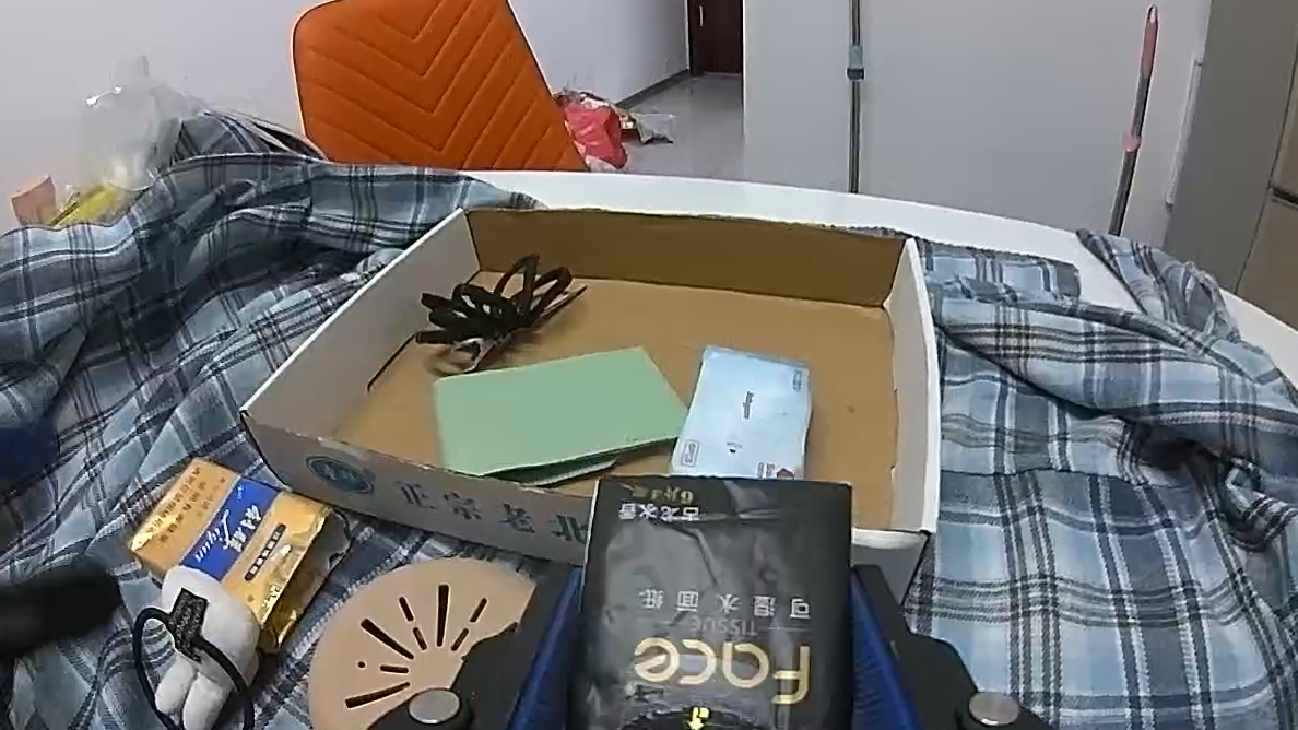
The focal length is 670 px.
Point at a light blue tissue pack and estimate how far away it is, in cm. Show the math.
Location: (746, 415)
Opposite edges: (689, 409), (810, 423)
Size in pixels = sqrt((810 - 689)^2 + (423 - 409)^2) = 122 px
Physical size: about 4.2 cm
Distance from the camera = focal length * physical size / size in pixels = 670 * 4.2 / 122 = 23.1 cm
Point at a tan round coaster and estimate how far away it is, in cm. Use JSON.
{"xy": [413, 645], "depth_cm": 16.9}
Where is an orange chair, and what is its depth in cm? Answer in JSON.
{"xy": [424, 71], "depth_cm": 81.8}
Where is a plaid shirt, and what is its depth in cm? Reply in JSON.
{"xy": [1145, 497], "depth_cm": 22.5}
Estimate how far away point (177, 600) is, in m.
0.151
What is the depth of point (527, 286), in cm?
29.9
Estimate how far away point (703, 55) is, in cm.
381.9
